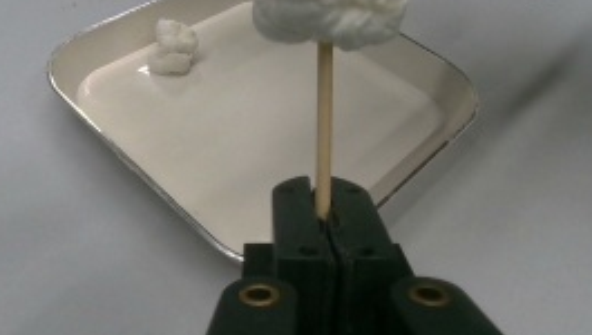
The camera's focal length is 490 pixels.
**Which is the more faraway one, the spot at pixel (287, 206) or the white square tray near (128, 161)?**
white square tray near (128, 161)

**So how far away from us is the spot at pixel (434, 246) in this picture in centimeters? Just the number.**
19.1

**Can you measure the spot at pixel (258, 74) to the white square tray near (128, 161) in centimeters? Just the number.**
9.0

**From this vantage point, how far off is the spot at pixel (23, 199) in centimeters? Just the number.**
17.6

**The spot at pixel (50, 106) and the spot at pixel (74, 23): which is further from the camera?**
spot at pixel (74, 23)

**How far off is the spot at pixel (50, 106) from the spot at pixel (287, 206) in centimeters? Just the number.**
15.9

